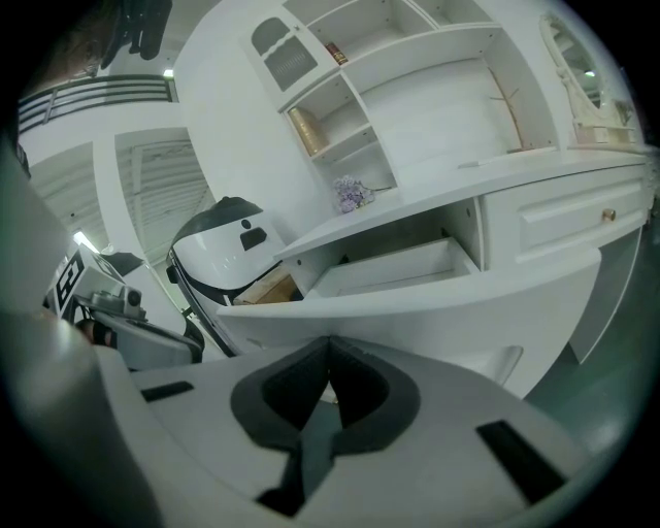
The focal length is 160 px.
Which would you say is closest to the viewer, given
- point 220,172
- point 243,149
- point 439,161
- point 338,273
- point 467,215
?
point 467,215

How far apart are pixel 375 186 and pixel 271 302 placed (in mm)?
688

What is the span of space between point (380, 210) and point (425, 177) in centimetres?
58.0

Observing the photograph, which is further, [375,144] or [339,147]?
[375,144]

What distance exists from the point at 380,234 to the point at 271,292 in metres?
0.53

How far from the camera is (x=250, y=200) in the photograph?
1.07 m

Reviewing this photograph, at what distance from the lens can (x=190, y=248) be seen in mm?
541

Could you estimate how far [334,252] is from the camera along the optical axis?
0.55 m

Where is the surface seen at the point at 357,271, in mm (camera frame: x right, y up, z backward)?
(67, -24, -375)

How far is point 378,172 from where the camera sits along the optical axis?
670mm

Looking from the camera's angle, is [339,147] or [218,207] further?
[218,207]

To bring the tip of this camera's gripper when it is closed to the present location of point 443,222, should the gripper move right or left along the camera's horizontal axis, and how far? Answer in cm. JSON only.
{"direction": "right", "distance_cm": 34.3}

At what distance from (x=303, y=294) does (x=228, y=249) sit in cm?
44.9

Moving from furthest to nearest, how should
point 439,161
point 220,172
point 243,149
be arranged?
point 220,172 > point 243,149 > point 439,161

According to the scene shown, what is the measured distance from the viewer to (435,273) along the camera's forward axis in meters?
0.29

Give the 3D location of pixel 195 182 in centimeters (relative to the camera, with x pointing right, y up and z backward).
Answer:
(-264.8, 157.5, -230.1)

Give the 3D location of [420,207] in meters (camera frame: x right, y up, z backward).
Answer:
(0.122, 0.073, -0.186)

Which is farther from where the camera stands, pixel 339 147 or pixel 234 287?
pixel 234 287

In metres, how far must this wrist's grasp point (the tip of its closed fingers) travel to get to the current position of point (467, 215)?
0.28

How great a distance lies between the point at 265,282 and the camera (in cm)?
49.3

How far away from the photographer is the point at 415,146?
55.2 cm

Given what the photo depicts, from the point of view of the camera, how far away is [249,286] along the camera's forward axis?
2.090 feet

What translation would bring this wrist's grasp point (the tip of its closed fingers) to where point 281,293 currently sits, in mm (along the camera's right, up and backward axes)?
(-136, -40, -335)

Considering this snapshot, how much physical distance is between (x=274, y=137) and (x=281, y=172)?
229 mm

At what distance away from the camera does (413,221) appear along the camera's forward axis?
0.61 meters

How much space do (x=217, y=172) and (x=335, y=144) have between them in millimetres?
1225

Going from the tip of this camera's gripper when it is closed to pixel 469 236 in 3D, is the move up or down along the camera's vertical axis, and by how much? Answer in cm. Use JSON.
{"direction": "up", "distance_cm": 9.7}
